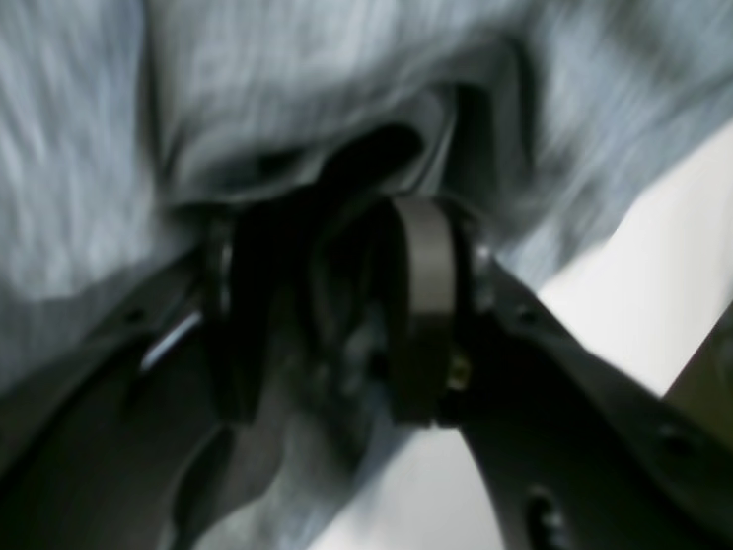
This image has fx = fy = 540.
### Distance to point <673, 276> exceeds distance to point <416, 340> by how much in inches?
Roughly 5.9 inches farther from the camera.

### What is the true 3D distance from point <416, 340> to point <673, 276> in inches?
Somewhere around 7.8 inches.

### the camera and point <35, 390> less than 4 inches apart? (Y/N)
Y

